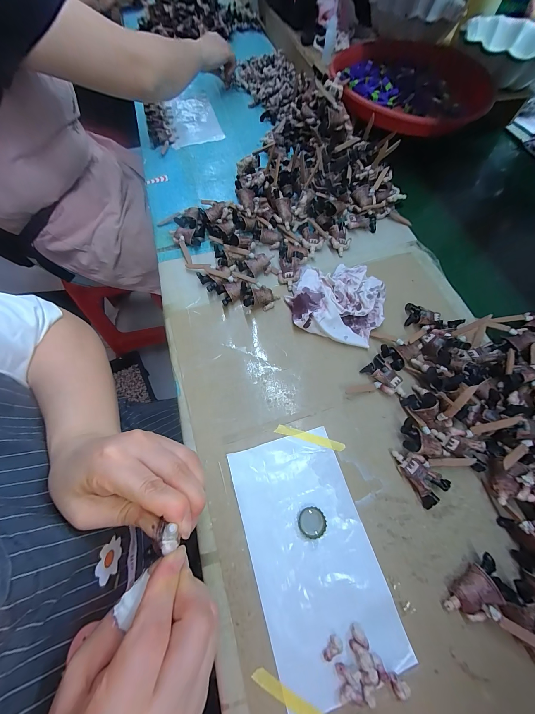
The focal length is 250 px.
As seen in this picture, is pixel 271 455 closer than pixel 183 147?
Yes

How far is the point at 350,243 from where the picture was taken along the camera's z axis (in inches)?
16.76

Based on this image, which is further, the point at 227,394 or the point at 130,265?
the point at 130,265

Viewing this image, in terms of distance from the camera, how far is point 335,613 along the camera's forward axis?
24.1cm

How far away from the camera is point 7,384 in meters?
0.231

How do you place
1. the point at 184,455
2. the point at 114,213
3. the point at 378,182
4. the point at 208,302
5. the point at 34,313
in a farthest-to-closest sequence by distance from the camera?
1. the point at 114,213
2. the point at 378,182
3. the point at 208,302
4. the point at 34,313
5. the point at 184,455

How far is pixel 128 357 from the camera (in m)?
1.081

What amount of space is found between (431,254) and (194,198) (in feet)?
1.419

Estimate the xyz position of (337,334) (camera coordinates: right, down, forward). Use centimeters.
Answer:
(9.7, -3.1, 35.2)

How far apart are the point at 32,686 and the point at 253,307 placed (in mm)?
381

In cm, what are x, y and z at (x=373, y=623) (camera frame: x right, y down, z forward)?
(9.9, 24.8, 23.6)

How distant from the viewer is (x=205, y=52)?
1.798 feet

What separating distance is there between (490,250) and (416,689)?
1.414 m

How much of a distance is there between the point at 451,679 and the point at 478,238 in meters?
1.370

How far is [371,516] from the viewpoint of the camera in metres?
0.273

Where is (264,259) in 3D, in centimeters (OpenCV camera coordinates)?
(-0.5, -15.1, 39.3)

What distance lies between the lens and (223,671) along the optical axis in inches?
8.91

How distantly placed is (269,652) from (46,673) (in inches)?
6.77

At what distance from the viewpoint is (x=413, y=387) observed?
329 mm

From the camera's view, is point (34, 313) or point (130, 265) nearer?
point (34, 313)

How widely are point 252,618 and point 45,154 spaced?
815mm

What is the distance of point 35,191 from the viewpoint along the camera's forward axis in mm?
516

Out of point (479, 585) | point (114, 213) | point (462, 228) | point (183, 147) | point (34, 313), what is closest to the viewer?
point (479, 585)
